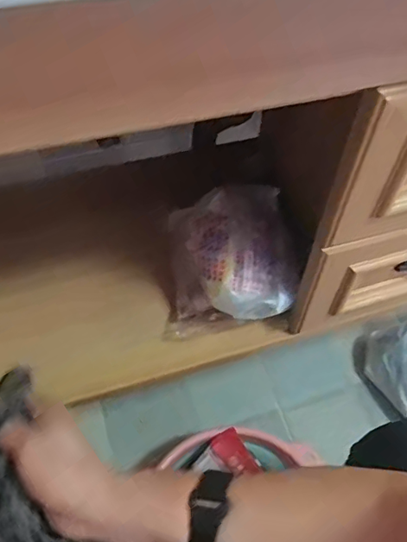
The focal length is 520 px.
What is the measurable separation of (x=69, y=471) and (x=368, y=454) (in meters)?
0.301

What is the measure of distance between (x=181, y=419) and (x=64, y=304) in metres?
0.330

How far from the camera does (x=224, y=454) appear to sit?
2.750 ft

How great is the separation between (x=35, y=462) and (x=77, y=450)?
0.030 meters

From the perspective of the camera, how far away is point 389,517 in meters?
0.347

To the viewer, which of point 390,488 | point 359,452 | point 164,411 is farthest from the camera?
point 164,411

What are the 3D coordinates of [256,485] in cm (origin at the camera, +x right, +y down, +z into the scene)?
(3.9, 15.9, 38.8)

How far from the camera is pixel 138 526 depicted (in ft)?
1.240

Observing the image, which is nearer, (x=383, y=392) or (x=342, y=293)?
(x=342, y=293)

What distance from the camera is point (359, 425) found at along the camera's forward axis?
3.072ft

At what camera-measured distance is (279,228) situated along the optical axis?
624mm

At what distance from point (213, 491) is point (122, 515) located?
6.7 cm

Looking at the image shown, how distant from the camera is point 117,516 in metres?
0.378

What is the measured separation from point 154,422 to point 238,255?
44.5 centimetres

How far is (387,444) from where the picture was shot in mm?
518

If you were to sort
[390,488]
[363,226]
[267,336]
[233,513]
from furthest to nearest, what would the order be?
[267,336]
[363,226]
[233,513]
[390,488]

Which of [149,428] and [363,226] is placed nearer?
[363,226]

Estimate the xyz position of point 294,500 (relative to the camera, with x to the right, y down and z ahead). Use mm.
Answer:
(66, 166, 377)

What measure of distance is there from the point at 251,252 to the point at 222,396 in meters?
0.409

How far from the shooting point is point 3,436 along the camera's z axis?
426 mm

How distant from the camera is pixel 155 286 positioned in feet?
2.301

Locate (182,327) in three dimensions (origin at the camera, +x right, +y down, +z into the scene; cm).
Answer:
(-2.5, 6.9, 64.1)

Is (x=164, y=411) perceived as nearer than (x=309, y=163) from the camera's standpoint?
No
